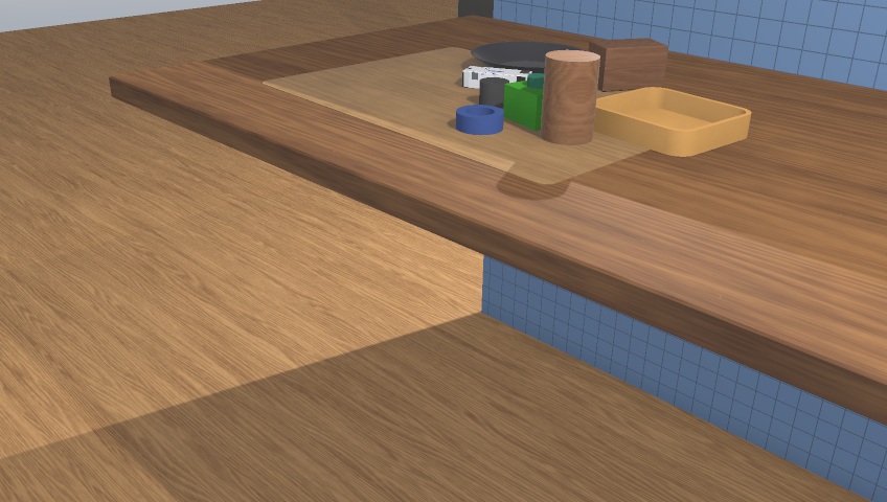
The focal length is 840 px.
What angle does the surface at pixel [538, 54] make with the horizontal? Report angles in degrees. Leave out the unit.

30

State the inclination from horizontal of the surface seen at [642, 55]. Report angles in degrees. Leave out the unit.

90

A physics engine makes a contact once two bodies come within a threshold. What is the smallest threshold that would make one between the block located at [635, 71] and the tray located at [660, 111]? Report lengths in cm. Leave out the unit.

8.4

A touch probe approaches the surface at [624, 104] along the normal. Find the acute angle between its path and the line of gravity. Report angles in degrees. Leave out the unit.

90

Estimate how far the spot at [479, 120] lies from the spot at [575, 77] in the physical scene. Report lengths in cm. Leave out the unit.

11.4

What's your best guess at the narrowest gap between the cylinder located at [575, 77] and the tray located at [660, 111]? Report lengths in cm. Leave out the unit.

1.2

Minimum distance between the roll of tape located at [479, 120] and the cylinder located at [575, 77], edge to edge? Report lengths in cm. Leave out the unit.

4.2

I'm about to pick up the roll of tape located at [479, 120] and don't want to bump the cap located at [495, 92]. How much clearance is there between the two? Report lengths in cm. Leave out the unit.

5.3

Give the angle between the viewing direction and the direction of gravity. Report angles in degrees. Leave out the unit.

65

